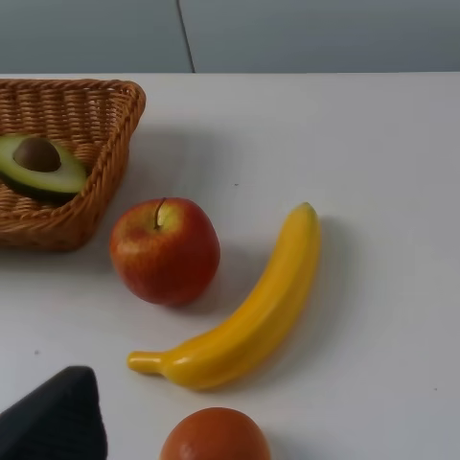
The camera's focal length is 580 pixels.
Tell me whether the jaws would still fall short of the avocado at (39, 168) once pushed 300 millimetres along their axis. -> yes
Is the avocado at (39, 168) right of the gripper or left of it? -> left
